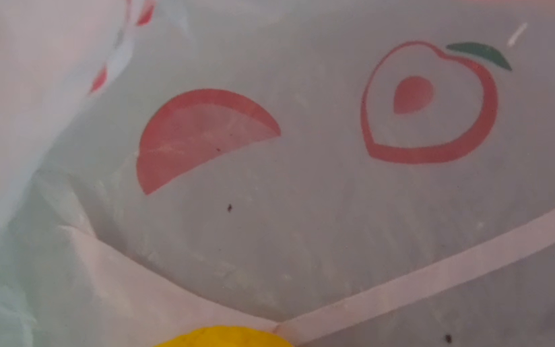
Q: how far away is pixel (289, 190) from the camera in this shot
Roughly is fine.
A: Roughly 18 cm from the viewpoint.
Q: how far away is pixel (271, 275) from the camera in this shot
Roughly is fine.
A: Roughly 17 cm from the viewpoint.
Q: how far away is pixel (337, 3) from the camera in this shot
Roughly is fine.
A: Roughly 19 cm from the viewpoint.
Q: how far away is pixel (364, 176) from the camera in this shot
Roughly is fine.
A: Roughly 17 cm from the viewpoint.
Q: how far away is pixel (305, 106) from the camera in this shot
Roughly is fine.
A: Roughly 19 cm from the viewpoint.
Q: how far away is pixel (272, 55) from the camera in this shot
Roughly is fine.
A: Roughly 20 cm from the viewpoint.
